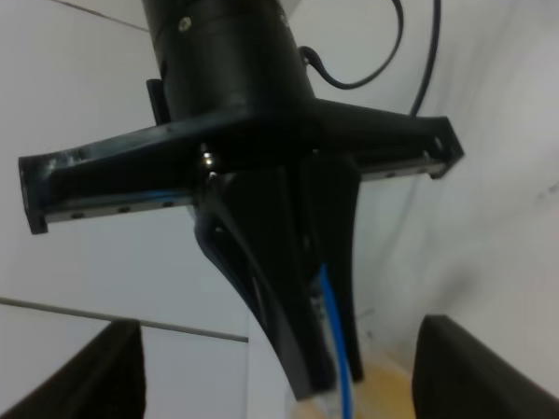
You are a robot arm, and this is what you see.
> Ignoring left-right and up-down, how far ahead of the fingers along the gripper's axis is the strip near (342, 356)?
Around 4.7 cm forward.
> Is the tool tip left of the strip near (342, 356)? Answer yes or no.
yes
